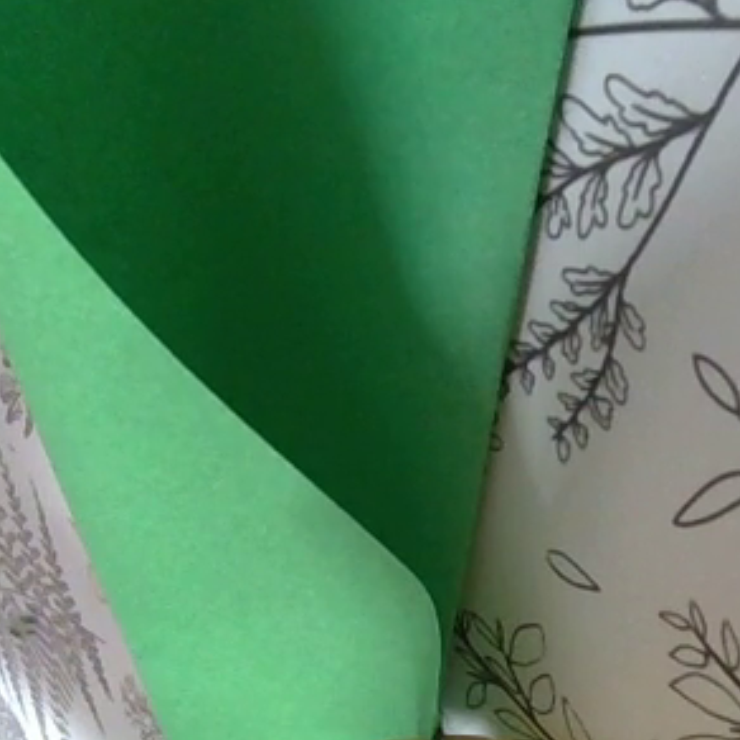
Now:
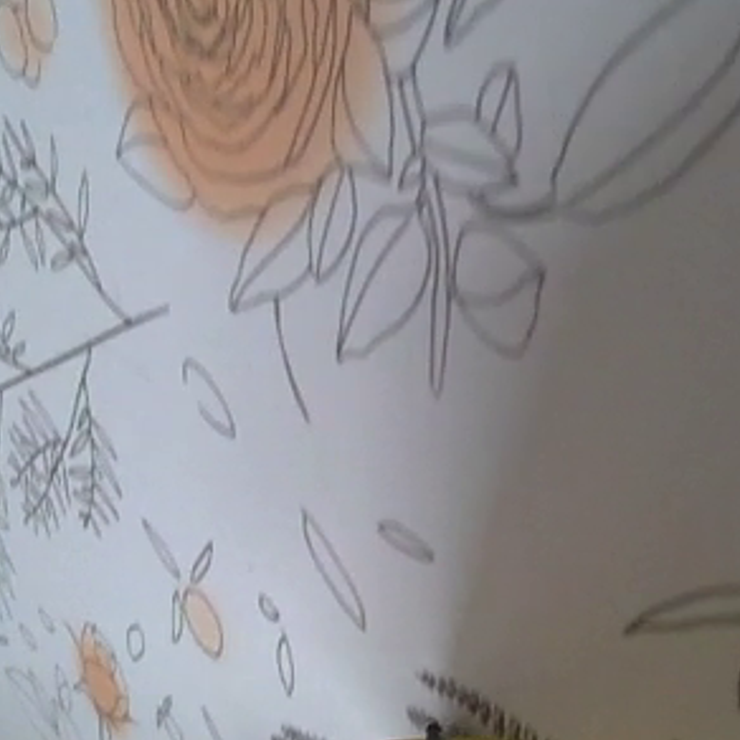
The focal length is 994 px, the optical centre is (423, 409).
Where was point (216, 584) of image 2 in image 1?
out of view
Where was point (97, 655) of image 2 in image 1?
out of view
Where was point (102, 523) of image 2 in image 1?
out of view
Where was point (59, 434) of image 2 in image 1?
out of view
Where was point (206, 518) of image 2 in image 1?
out of view
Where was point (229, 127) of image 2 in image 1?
out of view
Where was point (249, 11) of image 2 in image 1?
out of view
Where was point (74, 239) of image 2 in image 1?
out of view
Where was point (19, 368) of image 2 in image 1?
out of view
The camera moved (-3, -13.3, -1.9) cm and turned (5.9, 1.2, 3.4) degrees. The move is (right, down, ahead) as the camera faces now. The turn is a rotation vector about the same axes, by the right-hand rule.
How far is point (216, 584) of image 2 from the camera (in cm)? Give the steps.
Same point in image 1: out of view, so can't triangulate
Depth by eye ≈ 12.1 cm
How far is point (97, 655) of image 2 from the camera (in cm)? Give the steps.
Same point in image 1: out of view, so can't triangulate
Depth by eye ≈ 16.2 cm
